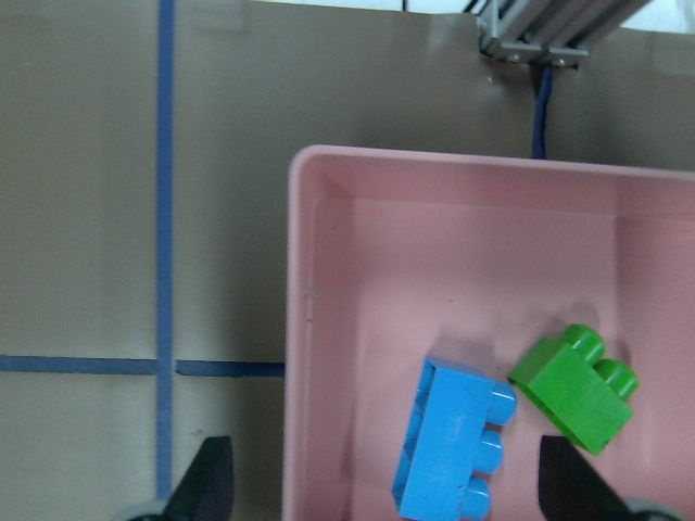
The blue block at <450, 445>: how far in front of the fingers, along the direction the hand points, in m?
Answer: Something like 0.142 meters.
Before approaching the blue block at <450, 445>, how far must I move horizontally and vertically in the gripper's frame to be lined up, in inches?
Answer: It's 1.9 inches to the right and 2.8 inches down in the gripper's frame.
